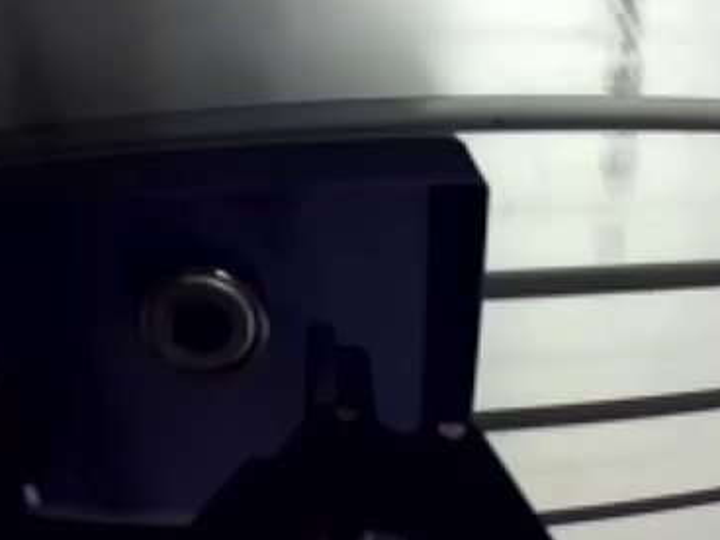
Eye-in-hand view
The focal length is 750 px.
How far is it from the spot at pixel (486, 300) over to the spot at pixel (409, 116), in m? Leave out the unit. 0.059
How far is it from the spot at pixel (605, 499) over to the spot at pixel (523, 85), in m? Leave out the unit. 0.157
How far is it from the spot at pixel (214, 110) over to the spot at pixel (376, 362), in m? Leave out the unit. 0.082
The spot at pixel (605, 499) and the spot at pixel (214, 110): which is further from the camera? spot at pixel (605, 499)
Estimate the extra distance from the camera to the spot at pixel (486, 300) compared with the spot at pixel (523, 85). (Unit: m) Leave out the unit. 0.031
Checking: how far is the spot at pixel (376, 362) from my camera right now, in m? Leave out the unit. 0.209
